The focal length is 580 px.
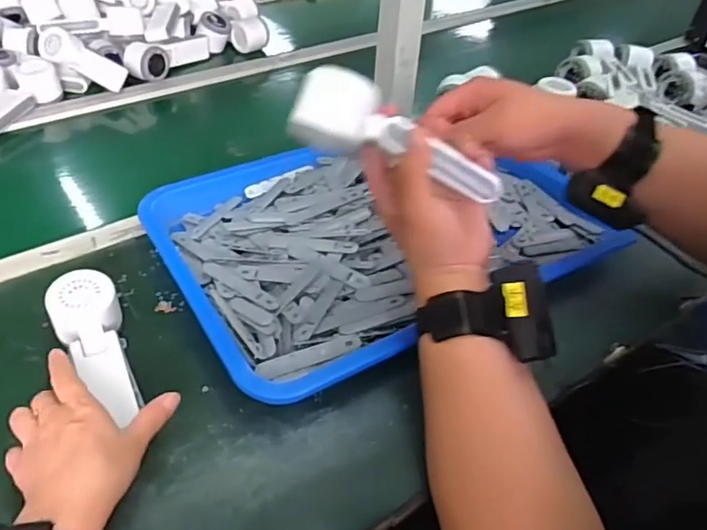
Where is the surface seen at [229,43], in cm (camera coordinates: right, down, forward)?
(-23.6, -41.9, 109.1)

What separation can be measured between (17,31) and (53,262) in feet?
2.05

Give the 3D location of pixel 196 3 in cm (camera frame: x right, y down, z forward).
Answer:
(-31.7, -52.9, 116.0)

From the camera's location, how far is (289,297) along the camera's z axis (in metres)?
0.55

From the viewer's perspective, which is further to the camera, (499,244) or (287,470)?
(499,244)

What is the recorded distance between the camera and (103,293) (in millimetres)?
500

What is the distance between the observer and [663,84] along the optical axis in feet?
3.18

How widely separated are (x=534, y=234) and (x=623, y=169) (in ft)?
0.46

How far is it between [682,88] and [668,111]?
0.10 meters

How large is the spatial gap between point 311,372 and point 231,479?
0.10 metres

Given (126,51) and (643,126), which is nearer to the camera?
(643,126)

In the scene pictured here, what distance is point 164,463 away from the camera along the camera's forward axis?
0.44m

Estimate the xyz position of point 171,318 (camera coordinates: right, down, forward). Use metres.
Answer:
(-0.177, 0.052, 0.554)

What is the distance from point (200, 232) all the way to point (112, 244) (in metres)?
0.10

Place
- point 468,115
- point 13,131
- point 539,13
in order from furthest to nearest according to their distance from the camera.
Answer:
point 539,13 → point 13,131 → point 468,115

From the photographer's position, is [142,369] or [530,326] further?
[142,369]

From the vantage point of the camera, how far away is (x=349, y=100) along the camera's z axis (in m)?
0.45

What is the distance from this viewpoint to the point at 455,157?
0.44m

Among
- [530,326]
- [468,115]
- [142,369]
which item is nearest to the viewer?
[530,326]

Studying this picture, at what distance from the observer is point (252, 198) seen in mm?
681

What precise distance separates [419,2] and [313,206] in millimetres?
284

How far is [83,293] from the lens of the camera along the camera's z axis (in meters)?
0.49

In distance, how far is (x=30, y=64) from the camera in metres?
0.88
